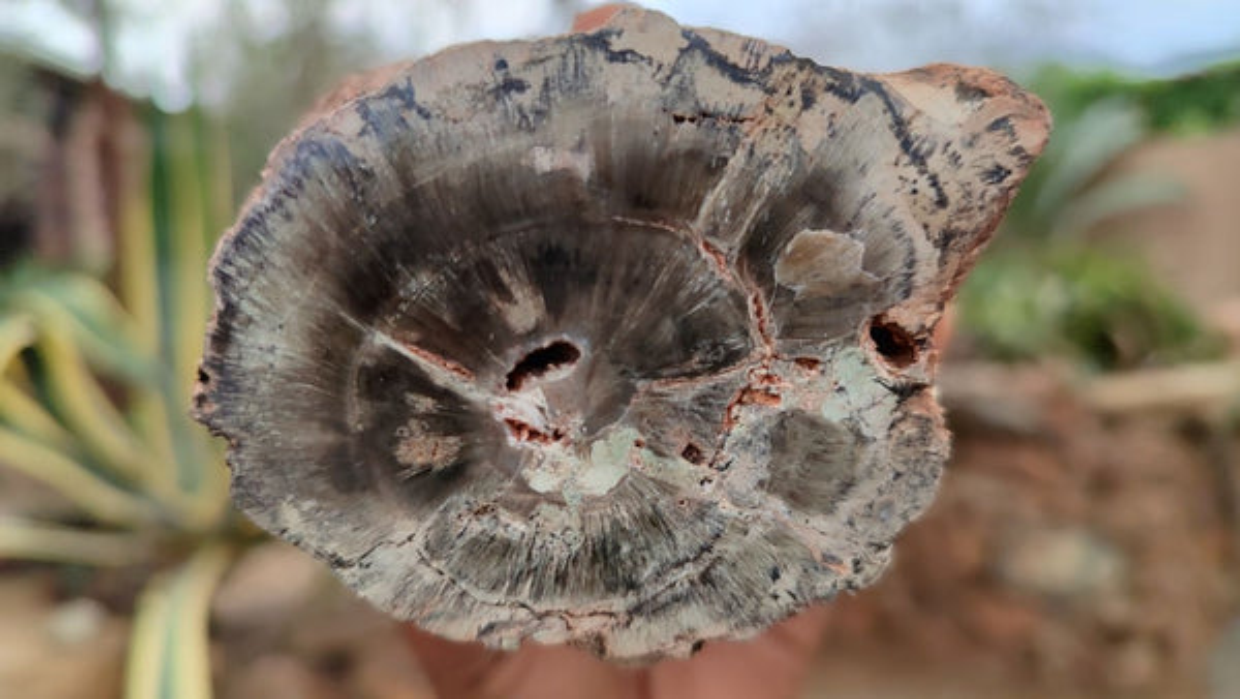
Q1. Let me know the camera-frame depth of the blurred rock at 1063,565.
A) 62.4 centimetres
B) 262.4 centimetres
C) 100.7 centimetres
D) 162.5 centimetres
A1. C

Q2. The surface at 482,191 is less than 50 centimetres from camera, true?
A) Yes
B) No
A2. A

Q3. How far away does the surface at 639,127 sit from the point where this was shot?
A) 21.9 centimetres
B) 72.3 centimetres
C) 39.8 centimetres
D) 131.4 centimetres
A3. C

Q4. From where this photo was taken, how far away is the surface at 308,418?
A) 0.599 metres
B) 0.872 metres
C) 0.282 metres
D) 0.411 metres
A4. D

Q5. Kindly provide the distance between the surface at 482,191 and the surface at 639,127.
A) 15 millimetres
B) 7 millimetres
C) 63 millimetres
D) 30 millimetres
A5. C

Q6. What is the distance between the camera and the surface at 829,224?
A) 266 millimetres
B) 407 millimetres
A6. B

